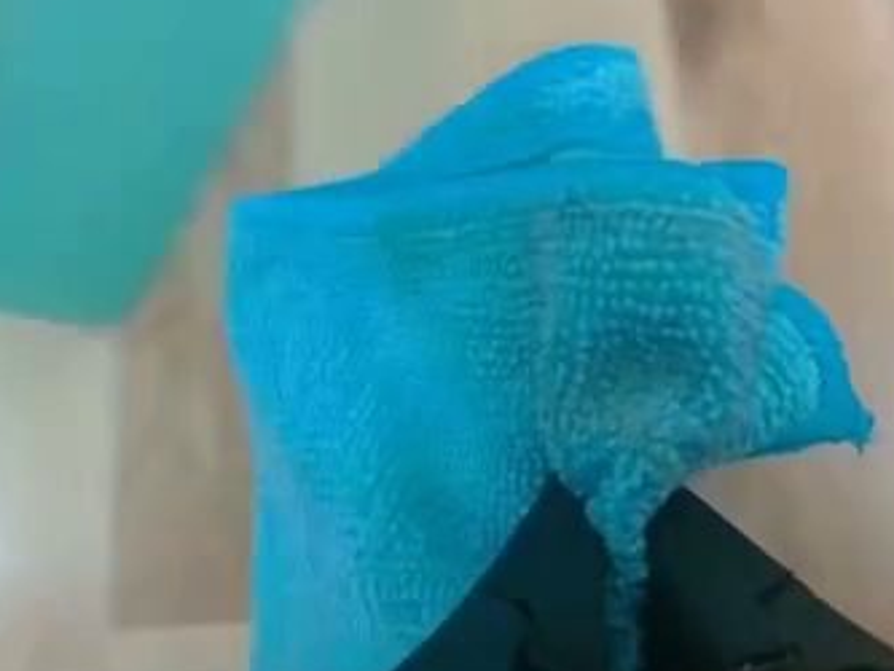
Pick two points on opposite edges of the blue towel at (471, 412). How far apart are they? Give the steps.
Physical size ≈ 8.9 cm
Endpoints: (251, 429), (850, 384)
Size in pixels = √((850 − 251)² + (429 − 384)²) = 601 px
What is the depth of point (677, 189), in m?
0.098
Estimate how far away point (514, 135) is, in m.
0.119
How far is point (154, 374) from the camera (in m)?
0.197
